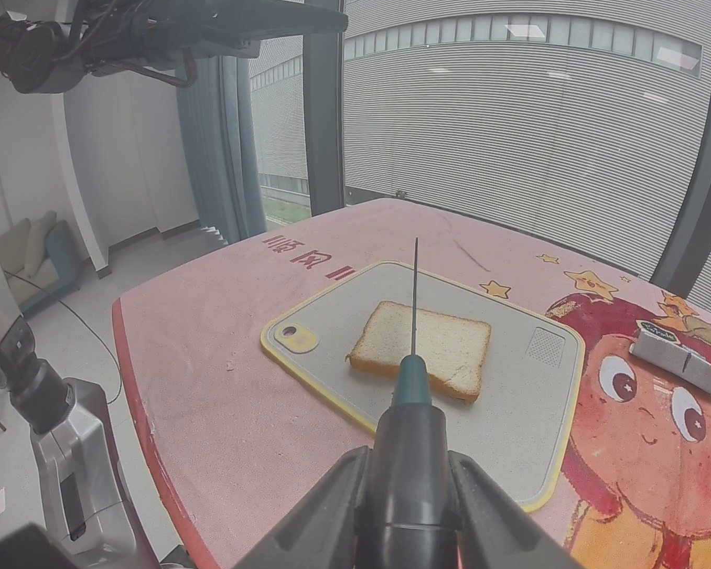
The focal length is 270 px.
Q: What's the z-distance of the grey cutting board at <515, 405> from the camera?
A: 157 millimetres
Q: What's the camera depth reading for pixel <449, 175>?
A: 974 millimetres
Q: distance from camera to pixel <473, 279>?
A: 314 millimetres
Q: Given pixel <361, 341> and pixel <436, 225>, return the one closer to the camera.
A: Pixel <361, 341>
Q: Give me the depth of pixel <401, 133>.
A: 1060 millimetres
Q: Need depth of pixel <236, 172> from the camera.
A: 1696 millimetres
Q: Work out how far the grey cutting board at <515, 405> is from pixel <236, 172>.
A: 1957 millimetres
